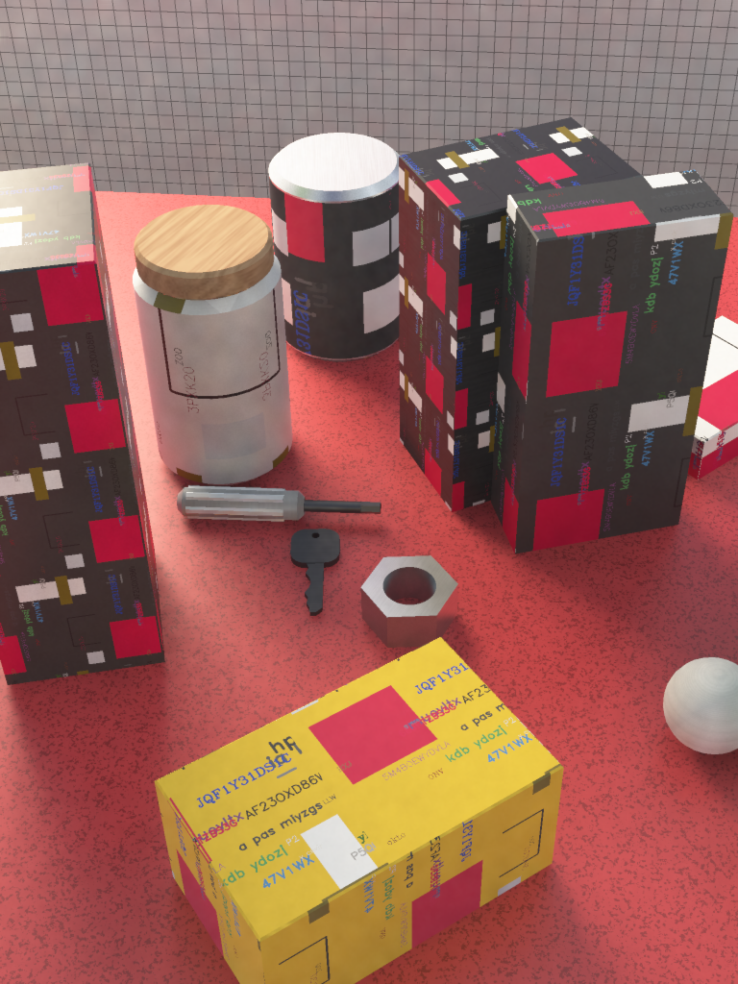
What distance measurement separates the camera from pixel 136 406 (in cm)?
76.3

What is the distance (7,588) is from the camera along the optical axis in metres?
0.573

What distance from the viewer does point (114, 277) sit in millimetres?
864

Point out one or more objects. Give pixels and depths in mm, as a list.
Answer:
- jar (213, 342): 646 mm
- box (603, 355): 600 mm

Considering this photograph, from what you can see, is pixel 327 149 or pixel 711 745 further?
pixel 327 149

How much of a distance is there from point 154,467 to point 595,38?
0.544m

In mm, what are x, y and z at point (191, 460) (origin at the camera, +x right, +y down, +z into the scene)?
(-90, -16, 696)

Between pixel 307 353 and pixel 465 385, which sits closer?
pixel 465 385

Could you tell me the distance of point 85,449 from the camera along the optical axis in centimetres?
53.4

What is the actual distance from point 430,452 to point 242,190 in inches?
21.38

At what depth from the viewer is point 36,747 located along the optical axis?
0.586 metres

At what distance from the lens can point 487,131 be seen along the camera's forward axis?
110.5cm

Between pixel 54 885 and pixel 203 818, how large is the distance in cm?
9.1

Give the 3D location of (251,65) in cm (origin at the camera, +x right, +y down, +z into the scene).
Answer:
(-9.4, -33.9, 109.1)

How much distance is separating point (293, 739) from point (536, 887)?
0.113 meters

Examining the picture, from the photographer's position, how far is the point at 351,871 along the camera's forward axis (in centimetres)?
46.5

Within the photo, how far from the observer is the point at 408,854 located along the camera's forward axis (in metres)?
0.470

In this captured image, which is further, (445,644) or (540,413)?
(540,413)
